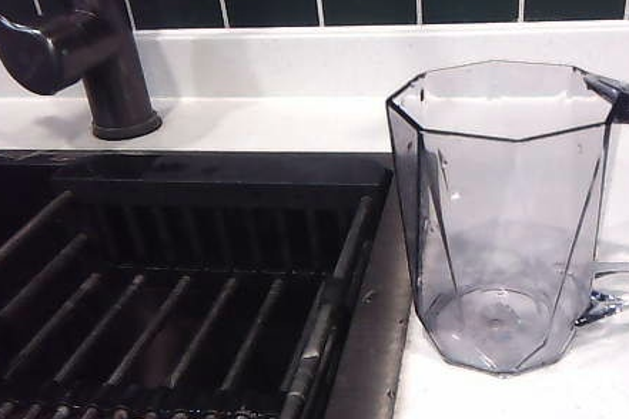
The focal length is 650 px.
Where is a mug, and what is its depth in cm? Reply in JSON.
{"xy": [504, 144], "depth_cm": 19.3}
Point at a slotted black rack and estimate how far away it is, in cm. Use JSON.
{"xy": [140, 351], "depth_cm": 37.3}
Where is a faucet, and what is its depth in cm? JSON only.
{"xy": [86, 44], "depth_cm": 41.9}
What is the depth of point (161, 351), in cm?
37.7
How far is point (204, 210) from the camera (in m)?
0.41
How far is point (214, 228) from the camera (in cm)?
41.6
